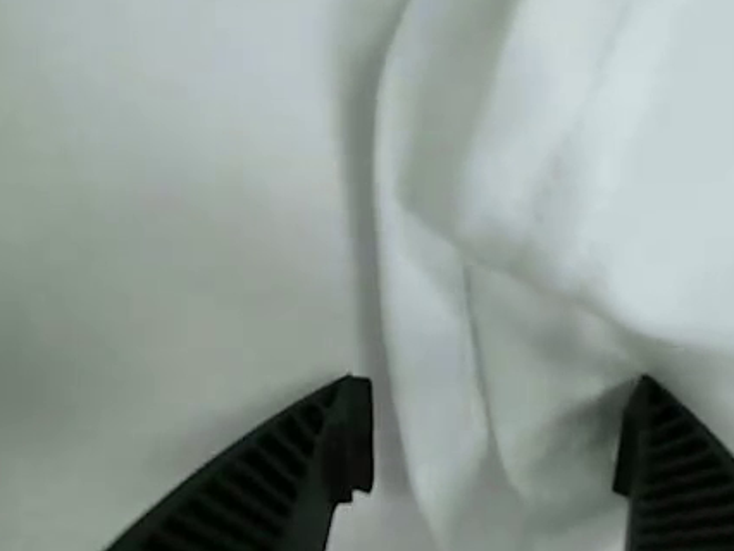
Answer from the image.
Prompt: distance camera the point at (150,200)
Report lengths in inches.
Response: 4.7

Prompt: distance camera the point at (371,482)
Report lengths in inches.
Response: 5.0

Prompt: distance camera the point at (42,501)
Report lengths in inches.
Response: 5.4

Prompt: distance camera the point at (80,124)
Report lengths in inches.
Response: 4.6

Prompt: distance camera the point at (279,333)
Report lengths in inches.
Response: 5.0

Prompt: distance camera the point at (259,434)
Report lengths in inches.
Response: 4.4

